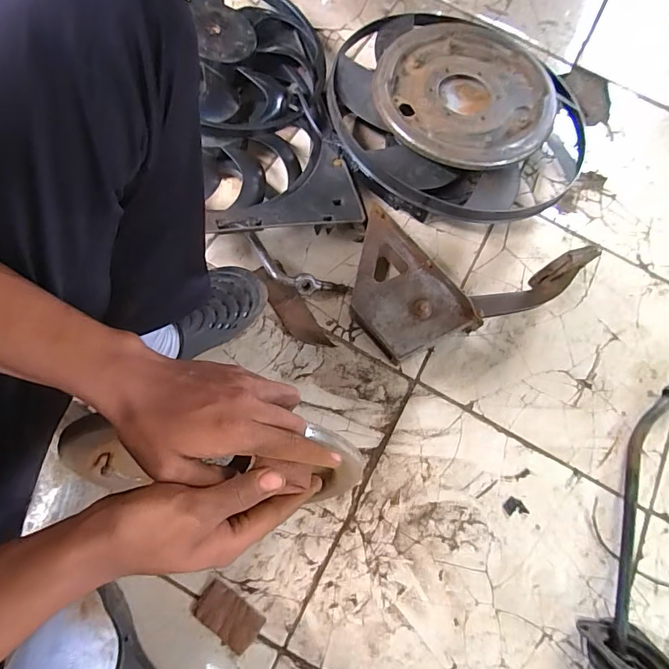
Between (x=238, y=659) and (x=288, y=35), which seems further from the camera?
(x=288, y=35)

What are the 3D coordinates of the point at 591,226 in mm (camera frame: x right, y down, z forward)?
(456, -191, 760)

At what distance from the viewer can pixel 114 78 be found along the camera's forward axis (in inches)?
10.88

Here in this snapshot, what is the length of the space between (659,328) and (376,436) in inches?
19.80

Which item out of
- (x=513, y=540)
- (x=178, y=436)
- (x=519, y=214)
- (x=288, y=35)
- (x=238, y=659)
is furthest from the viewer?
(x=288, y=35)

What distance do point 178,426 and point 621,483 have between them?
64.9 centimetres

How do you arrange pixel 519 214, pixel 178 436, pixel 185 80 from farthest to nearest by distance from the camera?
pixel 519 214
pixel 185 80
pixel 178 436

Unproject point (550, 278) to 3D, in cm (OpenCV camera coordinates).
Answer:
(32.0, -8.3, 63.6)

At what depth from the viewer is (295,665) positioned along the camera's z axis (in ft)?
1.776

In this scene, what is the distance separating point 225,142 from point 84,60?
43.0 cm

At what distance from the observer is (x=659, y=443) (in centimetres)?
64.7

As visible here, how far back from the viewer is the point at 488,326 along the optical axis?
69.9 centimetres

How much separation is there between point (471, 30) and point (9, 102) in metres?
0.711

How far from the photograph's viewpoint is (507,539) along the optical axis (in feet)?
1.984

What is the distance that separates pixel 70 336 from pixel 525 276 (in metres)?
0.673

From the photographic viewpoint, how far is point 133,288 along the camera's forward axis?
1.435 ft

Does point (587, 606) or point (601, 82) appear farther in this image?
point (601, 82)

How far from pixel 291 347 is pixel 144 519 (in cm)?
42.1

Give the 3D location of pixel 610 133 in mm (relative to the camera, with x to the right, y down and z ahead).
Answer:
(525, -381, 815)

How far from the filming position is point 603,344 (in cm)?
69.5

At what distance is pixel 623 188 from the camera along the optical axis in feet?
2.548

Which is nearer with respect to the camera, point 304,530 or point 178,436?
point 178,436

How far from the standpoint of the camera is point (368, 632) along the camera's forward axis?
0.558 meters
